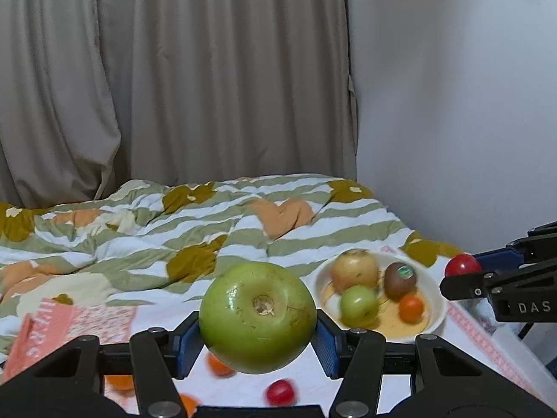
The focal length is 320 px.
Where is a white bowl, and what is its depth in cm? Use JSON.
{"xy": [435, 311], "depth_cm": 39.4}
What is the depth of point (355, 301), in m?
0.385
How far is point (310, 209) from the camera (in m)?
1.080
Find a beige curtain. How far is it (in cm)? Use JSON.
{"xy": [173, 67], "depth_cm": 121.4}
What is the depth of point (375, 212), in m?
1.046
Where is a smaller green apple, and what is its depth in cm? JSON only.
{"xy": [359, 309], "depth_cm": 37.9}
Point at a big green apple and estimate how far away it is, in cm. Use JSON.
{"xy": [258, 317], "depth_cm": 12.2}
